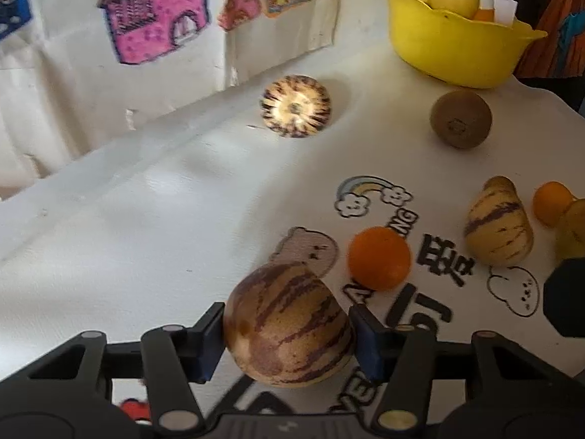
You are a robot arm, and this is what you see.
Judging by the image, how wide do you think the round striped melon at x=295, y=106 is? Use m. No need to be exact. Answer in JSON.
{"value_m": 0.05}

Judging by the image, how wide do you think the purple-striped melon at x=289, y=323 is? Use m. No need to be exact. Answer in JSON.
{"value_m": 0.04}

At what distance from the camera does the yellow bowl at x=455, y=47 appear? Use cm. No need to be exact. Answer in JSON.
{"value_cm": 34}

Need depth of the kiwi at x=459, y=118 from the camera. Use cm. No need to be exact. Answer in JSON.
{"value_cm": 28}

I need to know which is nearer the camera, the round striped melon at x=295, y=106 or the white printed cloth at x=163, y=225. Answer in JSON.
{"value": "white printed cloth"}

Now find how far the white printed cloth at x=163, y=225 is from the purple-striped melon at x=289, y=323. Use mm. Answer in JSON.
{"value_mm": 122}

